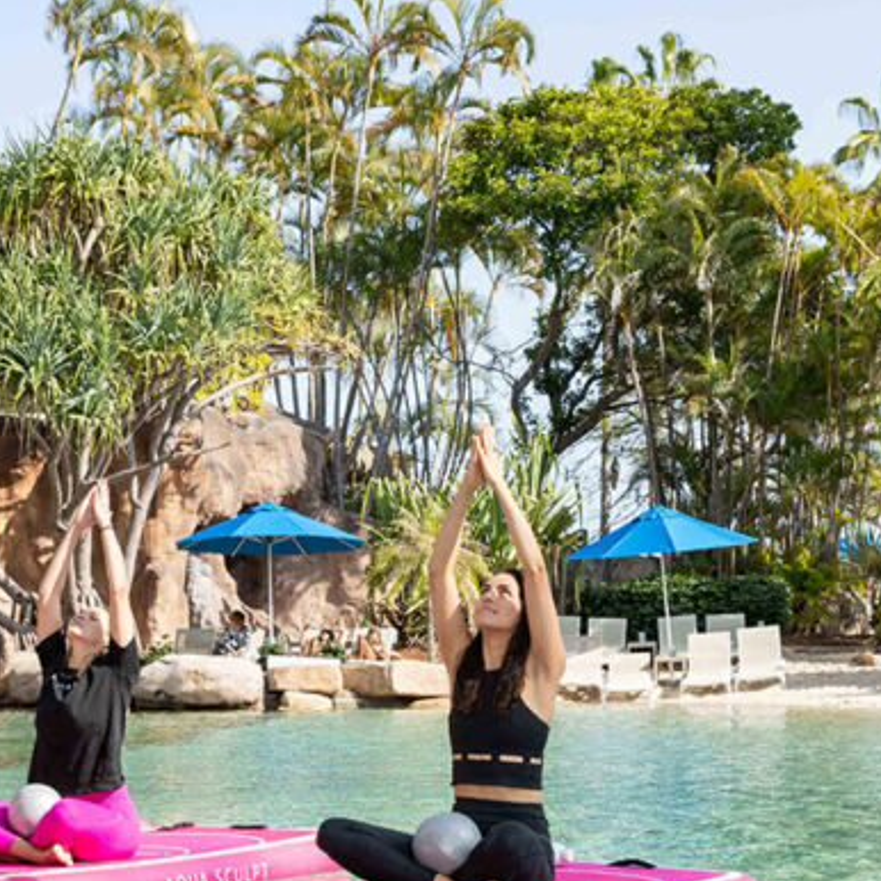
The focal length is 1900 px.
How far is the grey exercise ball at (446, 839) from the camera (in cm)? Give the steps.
Edge pixels: (464, 814), (425, 867)
Real size ≈ 25.9 cm
Apparent size = √((464 − 425)² + (867 − 814)²) = 66 px
Distance from the camera = focal length × real size ÷ apparent size = 1900 × 25.9 ÷ 66 = 745.6 cm
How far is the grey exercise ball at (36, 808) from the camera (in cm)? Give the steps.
Edge pixels: (49, 786), (15, 834)
Real size ≈ 27.8 cm
Apparent size = √((49 − 15)² + (834 − 786)²) = 59 px
Distance from the camera = focal length × real size ÷ apparent size = 1900 × 27.8 ÷ 59 = 895.3 cm
